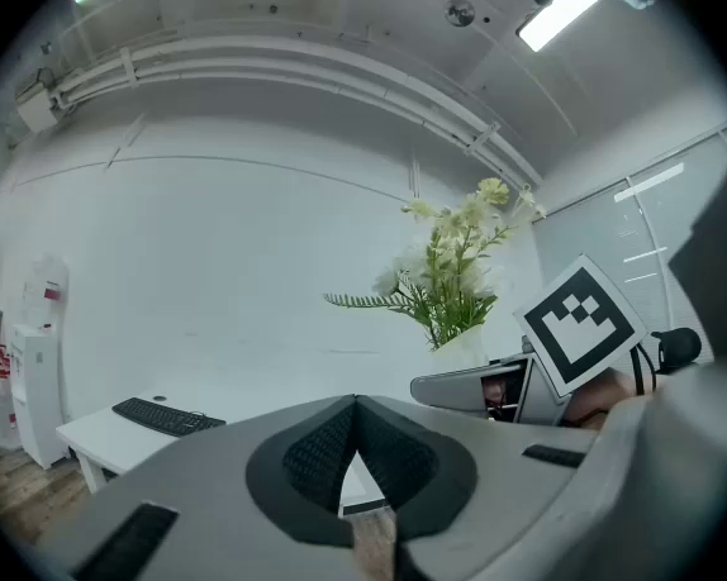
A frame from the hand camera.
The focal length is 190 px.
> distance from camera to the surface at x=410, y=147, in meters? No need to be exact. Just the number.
1.63
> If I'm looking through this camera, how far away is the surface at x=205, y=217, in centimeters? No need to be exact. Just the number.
91
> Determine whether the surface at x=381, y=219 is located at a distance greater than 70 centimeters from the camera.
yes
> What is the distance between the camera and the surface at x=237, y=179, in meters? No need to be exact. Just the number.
1.01
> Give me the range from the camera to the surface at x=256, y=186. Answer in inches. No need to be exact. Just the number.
41
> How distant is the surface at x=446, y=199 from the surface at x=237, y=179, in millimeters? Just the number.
1708
